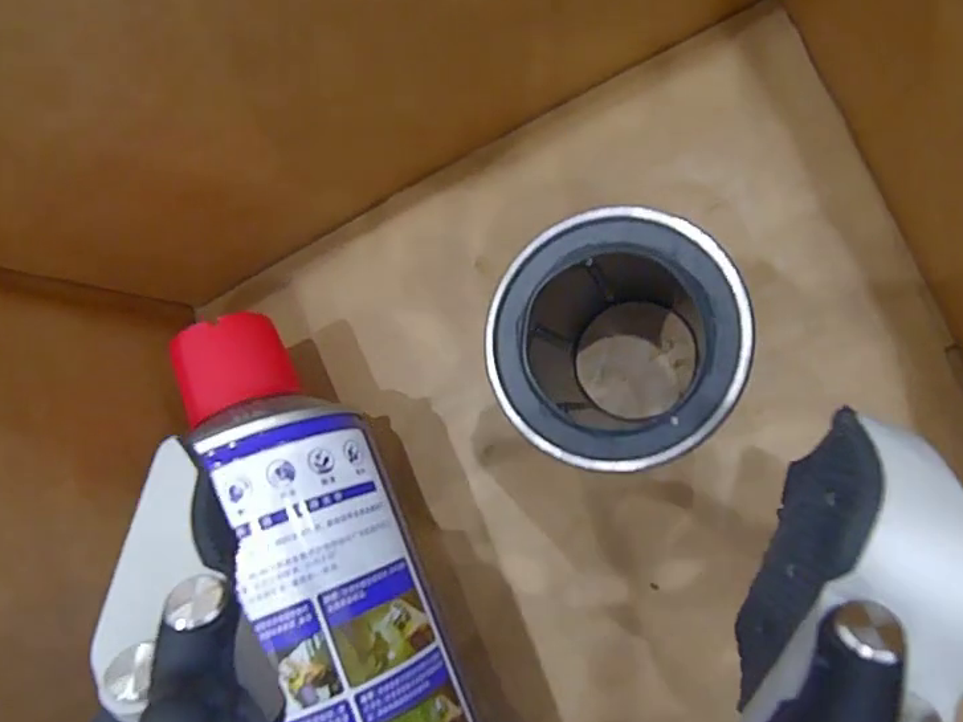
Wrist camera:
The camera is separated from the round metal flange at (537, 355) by 13.8cm.
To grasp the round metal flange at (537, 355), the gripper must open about 5.2cm.
